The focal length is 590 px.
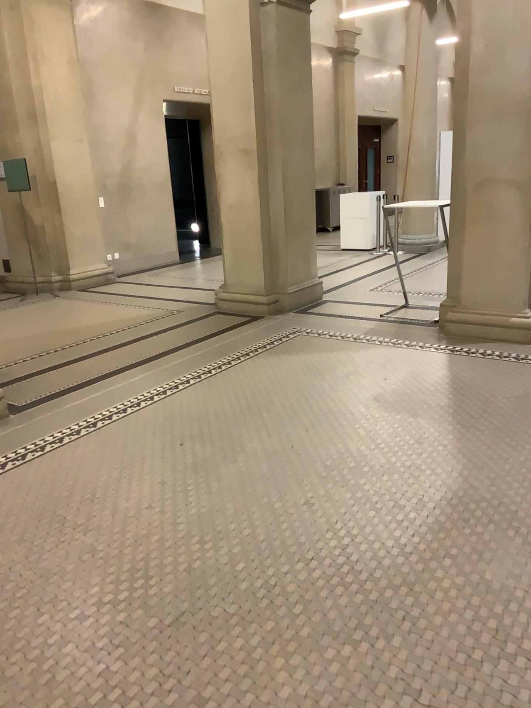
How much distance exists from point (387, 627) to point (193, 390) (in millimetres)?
2523

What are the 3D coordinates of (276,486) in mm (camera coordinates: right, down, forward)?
(60, 686, 2885)

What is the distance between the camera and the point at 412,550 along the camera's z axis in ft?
7.74

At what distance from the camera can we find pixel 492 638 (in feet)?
6.25

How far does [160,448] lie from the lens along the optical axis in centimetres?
338

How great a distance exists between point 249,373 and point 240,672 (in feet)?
9.09

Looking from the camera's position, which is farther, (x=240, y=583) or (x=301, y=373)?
(x=301, y=373)

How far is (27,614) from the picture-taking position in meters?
2.13

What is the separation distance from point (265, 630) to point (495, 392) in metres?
2.51

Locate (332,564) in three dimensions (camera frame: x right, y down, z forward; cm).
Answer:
(26, 85, 230)

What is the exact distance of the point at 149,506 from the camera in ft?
9.12

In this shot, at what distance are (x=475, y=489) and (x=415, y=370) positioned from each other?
5.48 feet

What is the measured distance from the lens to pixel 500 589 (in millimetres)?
2123

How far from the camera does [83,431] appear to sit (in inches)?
144

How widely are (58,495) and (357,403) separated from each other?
1.88 m

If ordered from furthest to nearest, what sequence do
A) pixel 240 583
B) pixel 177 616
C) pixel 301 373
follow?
pixel 301 373
pixel 240 583
pixel 177 616

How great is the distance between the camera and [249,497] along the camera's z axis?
2.80m

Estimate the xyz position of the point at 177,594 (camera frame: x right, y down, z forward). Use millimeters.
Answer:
(-323, 920, 2188)

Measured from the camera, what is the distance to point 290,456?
3.18 m

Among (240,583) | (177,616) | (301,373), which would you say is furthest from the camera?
(301,373)

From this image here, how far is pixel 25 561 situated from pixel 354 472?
5.10 feet

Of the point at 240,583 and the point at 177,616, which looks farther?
the point at 240,583
